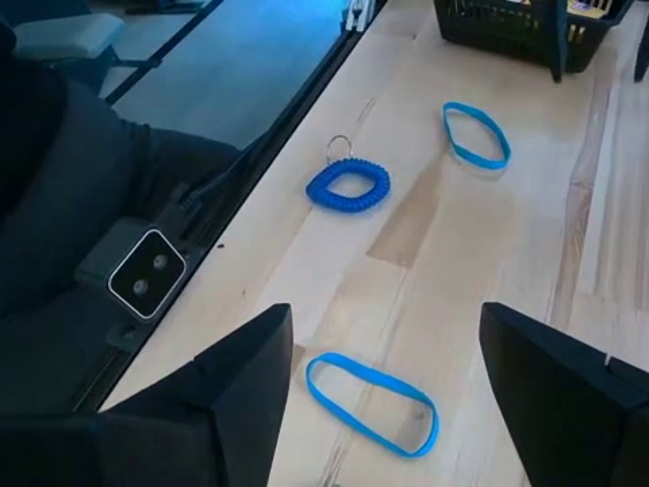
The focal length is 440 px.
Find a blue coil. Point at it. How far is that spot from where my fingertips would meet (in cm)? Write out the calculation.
Where the fingertips would meet: pixel (396, 318), depth ≈ 10.9 cm
Blue coil: pixel (349, 167), depth ≈ 32.0 cm
Forward = object depth − fingertip depth = 32.0 − 10.9 = 21.1 cm
Right of the fingertips ≈ -1.4 cm
Down from the fingertips ≈ -7.5 cm
Total distance = √(forward² + right² + down²) = √(21.1² + (-1.4)² + (-7.5)²) = 22.4 cm
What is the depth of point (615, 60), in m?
0.366
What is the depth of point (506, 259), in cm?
27.1
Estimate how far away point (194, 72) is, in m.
1.891
